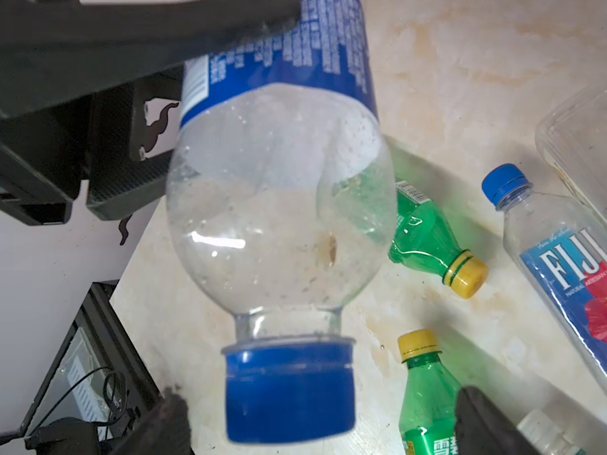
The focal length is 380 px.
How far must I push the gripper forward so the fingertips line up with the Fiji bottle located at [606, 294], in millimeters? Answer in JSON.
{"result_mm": 113}
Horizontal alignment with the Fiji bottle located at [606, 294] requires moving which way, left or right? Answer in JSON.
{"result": "right"}
